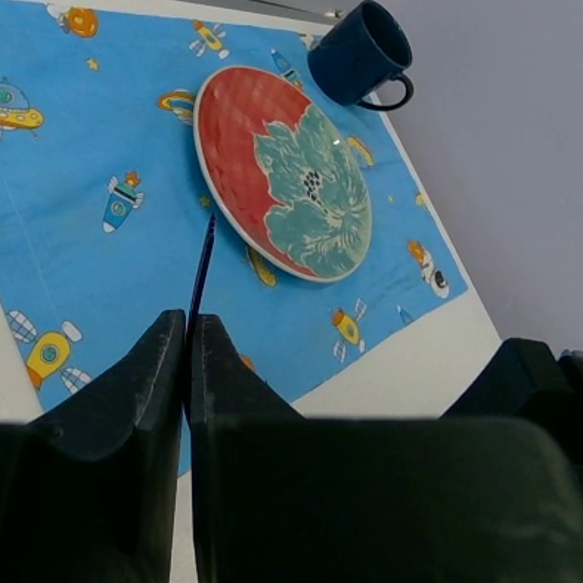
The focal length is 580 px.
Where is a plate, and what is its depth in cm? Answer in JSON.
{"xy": [282, 173], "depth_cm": 53.4}
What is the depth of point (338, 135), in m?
0.590
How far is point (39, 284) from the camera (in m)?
0.349
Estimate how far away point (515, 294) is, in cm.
73.7
